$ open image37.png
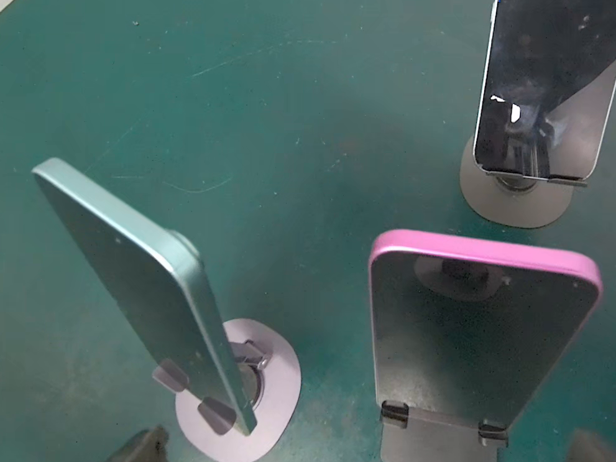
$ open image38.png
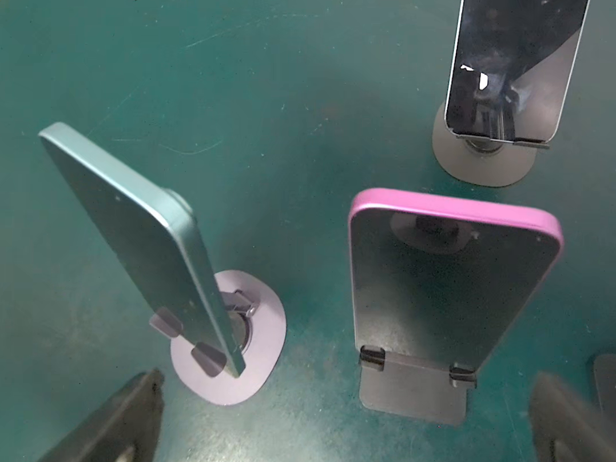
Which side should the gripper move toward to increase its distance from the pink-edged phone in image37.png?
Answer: left
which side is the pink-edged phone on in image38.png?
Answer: right
